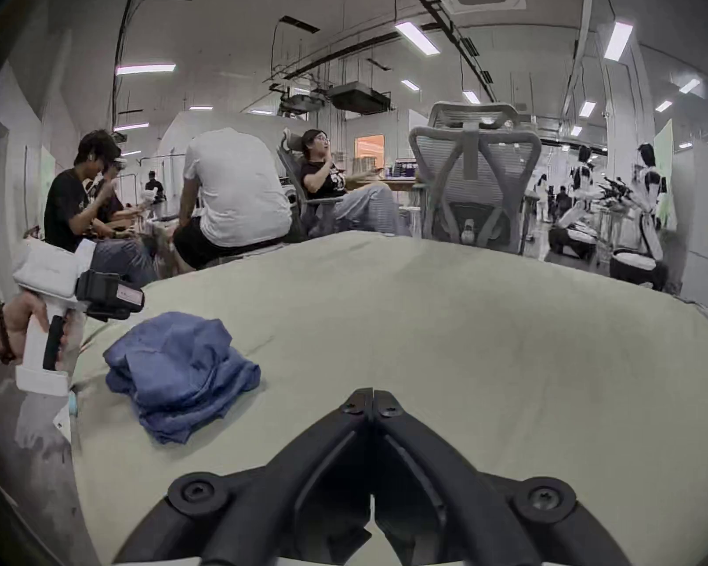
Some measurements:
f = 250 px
Prompt: If I drew a straight line from pixel (493, 375) to pixel (373, 218), how long would it be (centimetres)? A rough figure will do.
Response: 129 centimeters

Prompt: Give me the range from the camera to pixel (395, 97). Use centimetres. A rough figure will do.
Response: 584 centimeters

Prompt: Are the camera and pixel (373, 218) less than 200 centimeters apart?
Response: Yes

Prompt: Next, the distance between pixel (472, 327) and pixel (395, 97). Use centimetres. A rough figure will do.
Response: 775 centimeters

Prompt: In this photo, does pixel (232, 295) lie less than 90 centimeters from the point the shot was taken from?
Response: Yes

Prompt: Please report the distance between the lens and pixel (346, 218). Use centimetres. A rough figure will do.
Response: 144 centimeters

Prompt: Tell me the distance from the camera to pixel (332, 207). Use centimetres. A rough figure will do.
Response: 142 centimeters

